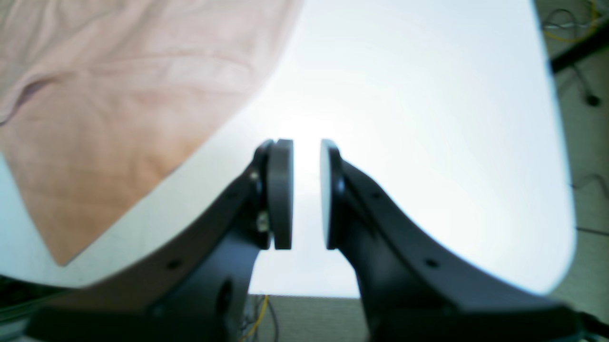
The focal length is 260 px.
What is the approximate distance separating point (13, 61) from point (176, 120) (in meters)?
0.16

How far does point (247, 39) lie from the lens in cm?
20.4

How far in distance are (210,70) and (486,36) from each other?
0.699 ft

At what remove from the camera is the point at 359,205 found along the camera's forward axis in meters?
0.08

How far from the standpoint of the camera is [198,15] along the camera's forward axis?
20.6cm

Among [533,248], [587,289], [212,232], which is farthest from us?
[587,289]

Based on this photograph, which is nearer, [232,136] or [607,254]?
[232,136]

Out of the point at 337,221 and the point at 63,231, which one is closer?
the point at 337,221

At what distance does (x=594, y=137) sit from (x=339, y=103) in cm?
115.4

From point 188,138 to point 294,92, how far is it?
0.293 feet

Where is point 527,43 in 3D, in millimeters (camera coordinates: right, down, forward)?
(168, -97, 194)

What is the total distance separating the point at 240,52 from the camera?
204 mm

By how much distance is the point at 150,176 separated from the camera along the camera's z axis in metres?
0.20

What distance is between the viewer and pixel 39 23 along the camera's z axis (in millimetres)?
218

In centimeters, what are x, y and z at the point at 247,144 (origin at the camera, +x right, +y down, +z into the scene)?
(-4.4, -2.1, 20.0)

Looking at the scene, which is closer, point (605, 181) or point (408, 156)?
point (408, 156)

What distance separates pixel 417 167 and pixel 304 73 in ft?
0.36

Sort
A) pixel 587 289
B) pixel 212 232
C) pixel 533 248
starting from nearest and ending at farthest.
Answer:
pixel 212 232, pixel 533 248, pixel 587 289

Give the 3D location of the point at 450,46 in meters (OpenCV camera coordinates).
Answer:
(0.110, -0.095, 0.197)

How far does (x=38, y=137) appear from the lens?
209 mm

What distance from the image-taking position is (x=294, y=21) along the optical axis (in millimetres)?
205

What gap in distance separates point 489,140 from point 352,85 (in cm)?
10.8

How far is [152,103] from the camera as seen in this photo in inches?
8.07
